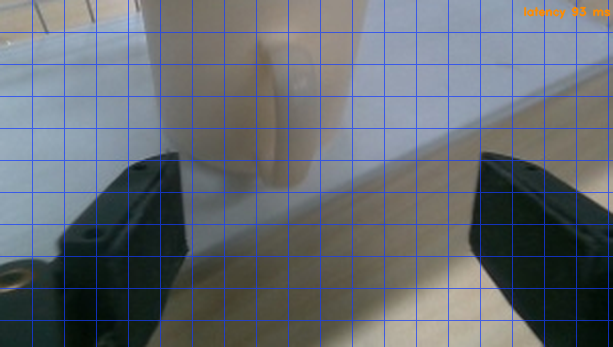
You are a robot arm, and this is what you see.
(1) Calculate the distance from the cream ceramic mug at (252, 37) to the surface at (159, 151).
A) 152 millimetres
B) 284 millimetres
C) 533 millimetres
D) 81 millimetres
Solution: D
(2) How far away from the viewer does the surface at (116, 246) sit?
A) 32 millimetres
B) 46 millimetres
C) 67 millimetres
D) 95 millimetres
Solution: C
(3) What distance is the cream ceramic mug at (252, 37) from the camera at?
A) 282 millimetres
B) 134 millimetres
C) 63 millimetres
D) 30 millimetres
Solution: B
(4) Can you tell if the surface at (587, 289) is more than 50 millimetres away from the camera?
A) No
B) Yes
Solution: B
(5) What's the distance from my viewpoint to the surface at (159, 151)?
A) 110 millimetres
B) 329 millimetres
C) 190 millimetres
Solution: C
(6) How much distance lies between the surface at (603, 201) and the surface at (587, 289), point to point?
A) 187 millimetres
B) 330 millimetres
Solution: A
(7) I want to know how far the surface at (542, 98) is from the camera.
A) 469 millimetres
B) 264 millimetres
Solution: B
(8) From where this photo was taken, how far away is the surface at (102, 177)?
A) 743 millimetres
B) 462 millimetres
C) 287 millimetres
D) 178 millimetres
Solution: D
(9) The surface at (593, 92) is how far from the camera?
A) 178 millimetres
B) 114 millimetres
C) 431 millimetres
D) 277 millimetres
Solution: D
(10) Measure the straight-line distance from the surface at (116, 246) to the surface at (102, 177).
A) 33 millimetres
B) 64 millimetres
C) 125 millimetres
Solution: C
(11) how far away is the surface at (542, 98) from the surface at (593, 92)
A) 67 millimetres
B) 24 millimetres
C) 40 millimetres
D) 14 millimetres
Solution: C
